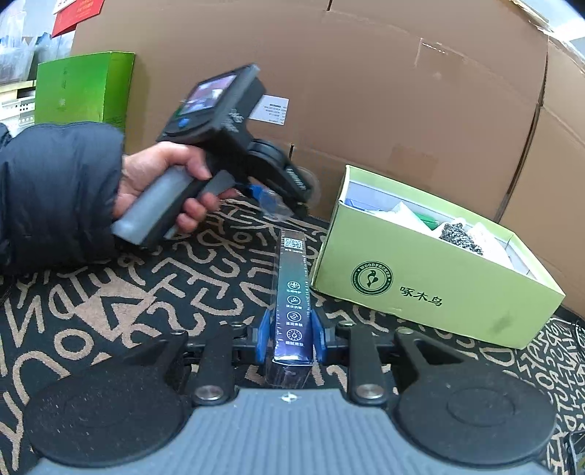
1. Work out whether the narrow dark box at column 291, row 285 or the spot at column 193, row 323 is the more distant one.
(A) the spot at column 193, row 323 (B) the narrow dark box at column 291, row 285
(A)
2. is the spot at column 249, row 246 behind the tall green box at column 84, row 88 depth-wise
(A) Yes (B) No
(B)
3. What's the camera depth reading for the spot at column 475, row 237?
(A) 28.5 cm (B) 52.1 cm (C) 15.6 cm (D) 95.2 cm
(A)
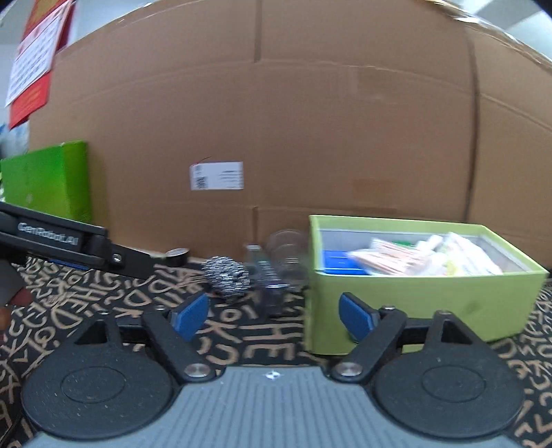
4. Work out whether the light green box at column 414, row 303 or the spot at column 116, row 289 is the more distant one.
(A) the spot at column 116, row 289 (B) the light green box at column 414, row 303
(A)
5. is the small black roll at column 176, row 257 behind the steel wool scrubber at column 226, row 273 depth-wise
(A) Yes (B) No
(A)
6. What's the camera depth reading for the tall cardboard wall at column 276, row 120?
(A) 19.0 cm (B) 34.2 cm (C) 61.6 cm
(B)
